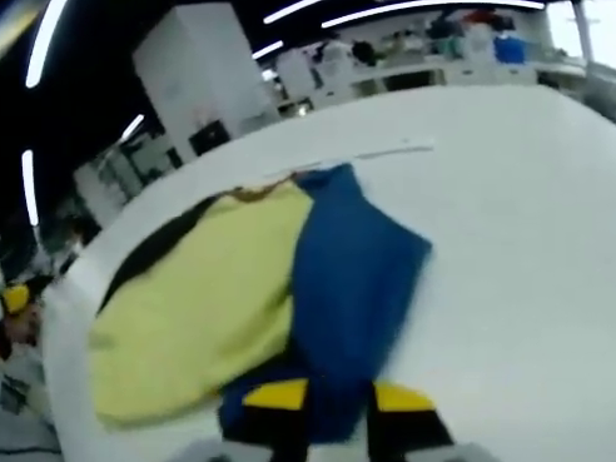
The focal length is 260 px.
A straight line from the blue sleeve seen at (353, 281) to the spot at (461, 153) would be 253 mm long.
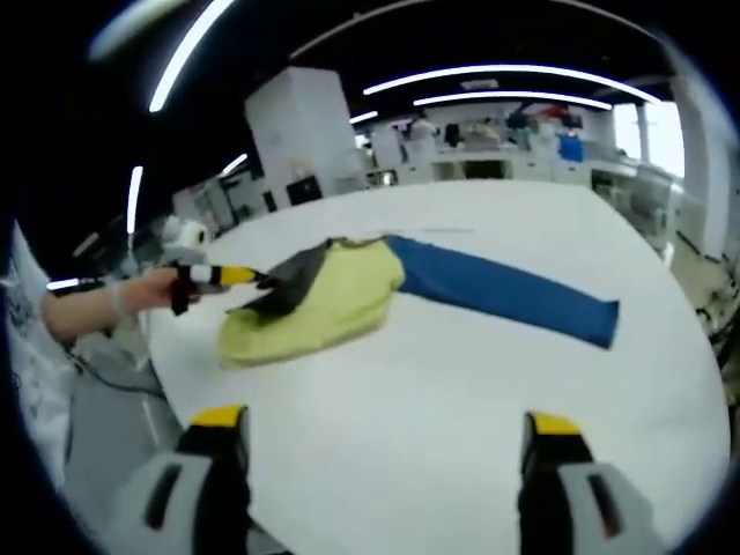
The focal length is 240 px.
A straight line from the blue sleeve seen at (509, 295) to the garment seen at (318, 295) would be 288 mm long.
